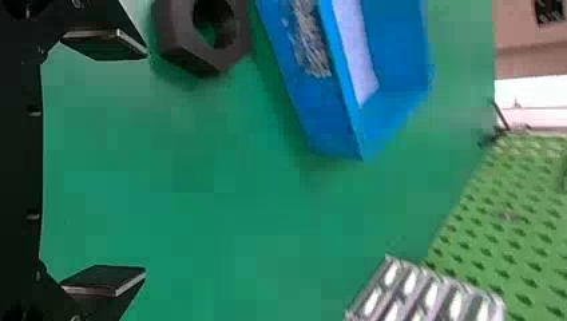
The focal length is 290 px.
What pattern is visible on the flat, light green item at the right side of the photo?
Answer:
Rows of small dark marks
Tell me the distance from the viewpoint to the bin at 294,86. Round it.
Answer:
16 in
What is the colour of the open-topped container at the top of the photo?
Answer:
Blue
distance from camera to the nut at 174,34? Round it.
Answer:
10 in
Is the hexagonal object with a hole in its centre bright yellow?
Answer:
No, it is dark grey or black.
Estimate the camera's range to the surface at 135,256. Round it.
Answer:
12 in
